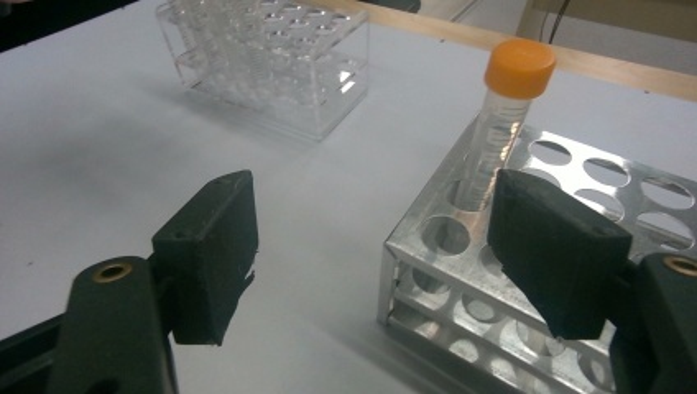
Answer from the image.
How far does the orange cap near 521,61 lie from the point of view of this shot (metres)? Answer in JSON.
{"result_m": 0.115}
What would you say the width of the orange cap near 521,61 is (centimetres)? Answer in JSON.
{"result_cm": 2.0}
